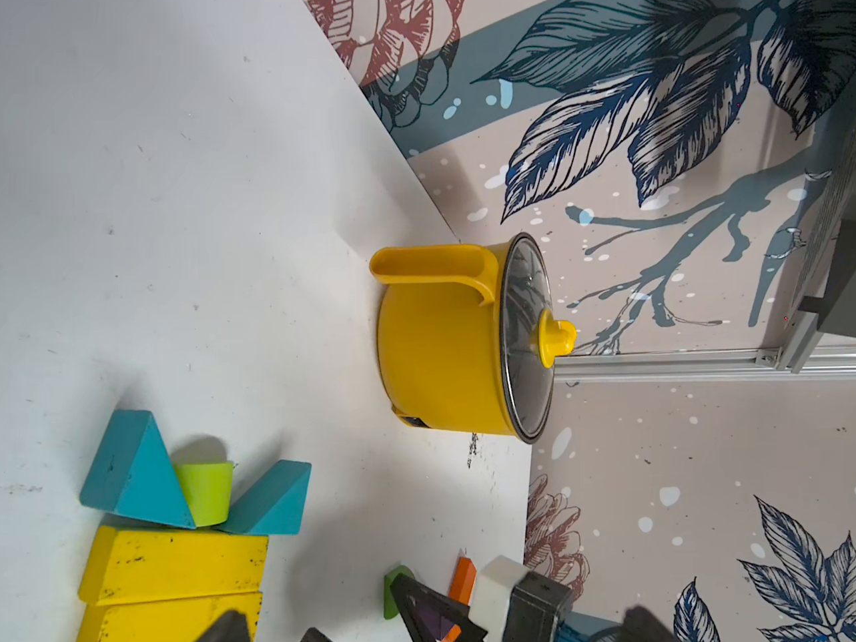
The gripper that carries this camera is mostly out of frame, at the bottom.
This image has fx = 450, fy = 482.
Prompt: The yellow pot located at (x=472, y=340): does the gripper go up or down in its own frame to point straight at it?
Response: Move down.

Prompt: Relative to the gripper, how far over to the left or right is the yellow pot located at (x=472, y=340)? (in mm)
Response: That's 31 mm to the right.

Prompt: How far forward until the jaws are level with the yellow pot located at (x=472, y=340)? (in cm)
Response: Around 25.5 cm to go.

